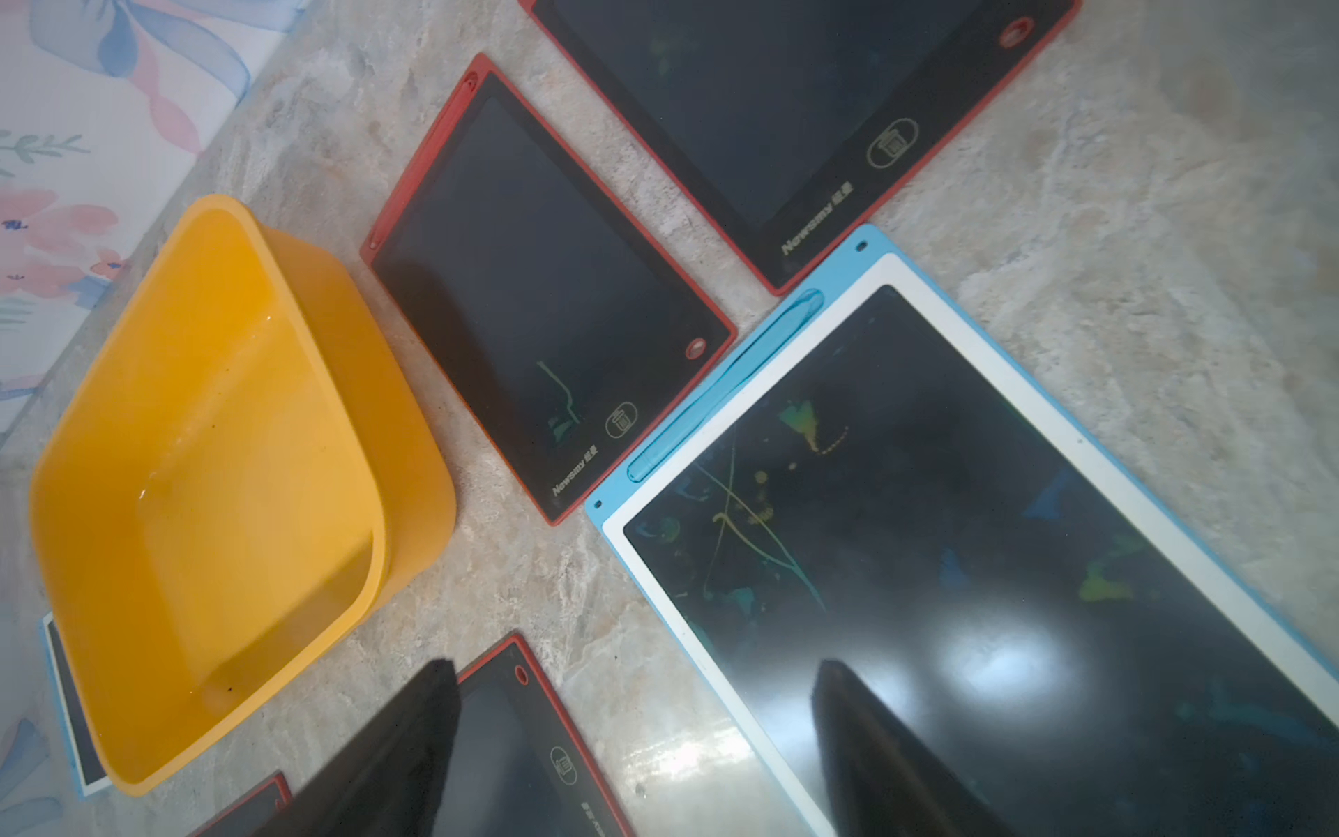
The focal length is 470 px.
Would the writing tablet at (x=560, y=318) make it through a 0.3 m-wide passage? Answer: yep
